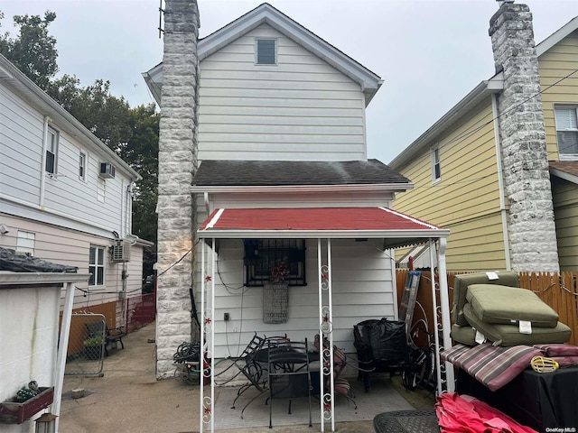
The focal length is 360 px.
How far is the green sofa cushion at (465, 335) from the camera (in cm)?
411.7
